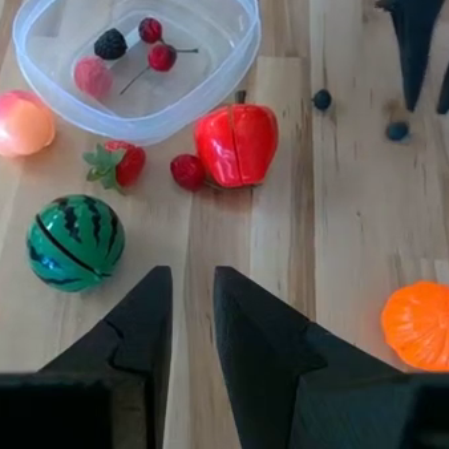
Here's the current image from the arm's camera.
The horizontal and vertical correction to target the peach ball near <16, 122> is 115 mm left and 12 mm up.
To center on the striped green ball near <76, 242>, the arm must translate left.
The along-axis distance from the fingertips to the strawberry near <118, 166> works out to 202 mm.
Counting only the direction the gripper points, the striped green ball near <76, 242> is ahead of the jaw tips by 133 mm.
The peach ball near <16, 122> lies ahead of the gripper tips, along the gripper axis, by 216 mm.
The strawberry near <118, 166> lies to the gripper's left.
